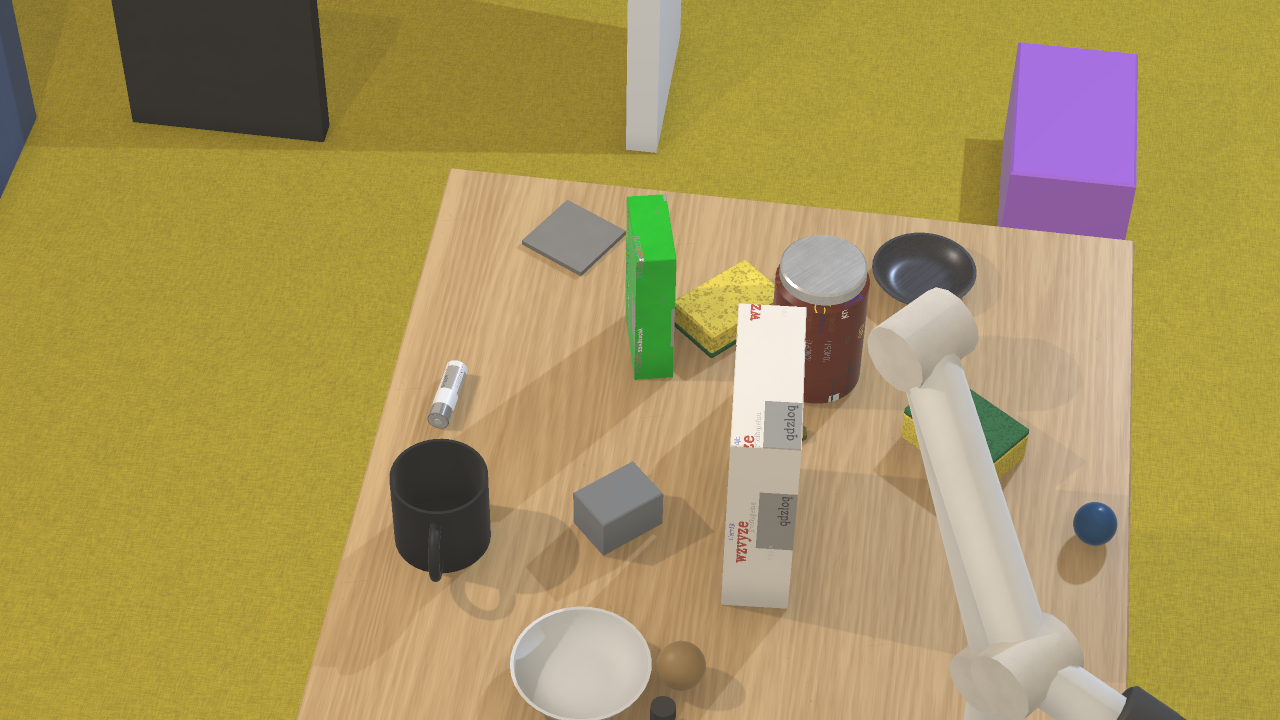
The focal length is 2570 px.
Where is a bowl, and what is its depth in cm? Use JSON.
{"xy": [580, 664], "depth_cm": 223.3}
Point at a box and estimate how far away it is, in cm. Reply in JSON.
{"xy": [650, 286], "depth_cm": 237.3}
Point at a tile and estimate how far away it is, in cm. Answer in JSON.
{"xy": [573, 237], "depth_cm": 258.9}
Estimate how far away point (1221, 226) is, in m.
3.92
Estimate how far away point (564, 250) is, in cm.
257.7
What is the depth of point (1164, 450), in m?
3.61
